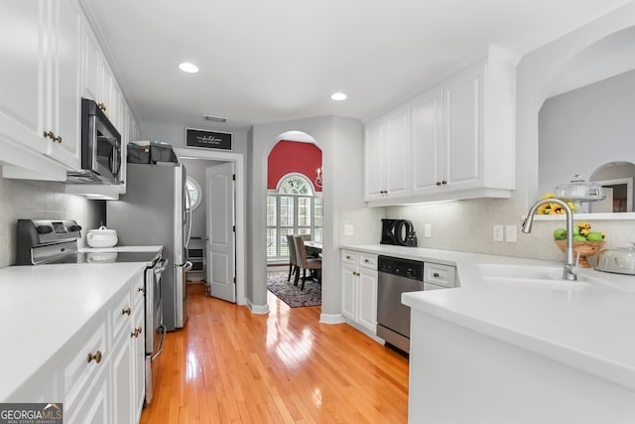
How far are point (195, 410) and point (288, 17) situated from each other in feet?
8.24

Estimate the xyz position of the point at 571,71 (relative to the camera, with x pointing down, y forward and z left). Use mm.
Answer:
(-1187, 2650, -2150)

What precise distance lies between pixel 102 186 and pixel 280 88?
173cm

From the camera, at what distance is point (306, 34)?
2105mm

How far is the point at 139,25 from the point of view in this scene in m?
2.02

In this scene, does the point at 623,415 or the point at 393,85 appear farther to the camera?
the point at 393,85

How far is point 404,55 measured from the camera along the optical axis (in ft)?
7.73

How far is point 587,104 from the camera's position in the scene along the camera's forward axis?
289 cm

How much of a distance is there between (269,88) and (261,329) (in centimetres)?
249

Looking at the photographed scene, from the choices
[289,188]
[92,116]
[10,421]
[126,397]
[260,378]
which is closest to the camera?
[10,421]

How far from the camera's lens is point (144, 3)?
181cm

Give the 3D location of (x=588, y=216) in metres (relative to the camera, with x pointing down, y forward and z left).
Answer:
(0.03, 1.92, -1.67)

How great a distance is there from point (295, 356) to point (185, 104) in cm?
281

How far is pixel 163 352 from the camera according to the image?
111 inches

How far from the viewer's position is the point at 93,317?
90 centimetres

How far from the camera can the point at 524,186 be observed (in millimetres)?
2289

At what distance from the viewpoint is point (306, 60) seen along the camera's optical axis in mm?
2453

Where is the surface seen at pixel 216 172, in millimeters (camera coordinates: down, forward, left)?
(-596, 4695, 1513)

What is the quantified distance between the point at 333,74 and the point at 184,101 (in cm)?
167

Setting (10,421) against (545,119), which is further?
(545,119)

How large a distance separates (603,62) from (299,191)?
5.48m

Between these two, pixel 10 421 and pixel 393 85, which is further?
pixel 393 85

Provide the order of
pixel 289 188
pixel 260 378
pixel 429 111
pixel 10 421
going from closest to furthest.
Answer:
1. pixel 10 421
2. pixel 260 378
3. pixel 429 111
4. pixel 289 188
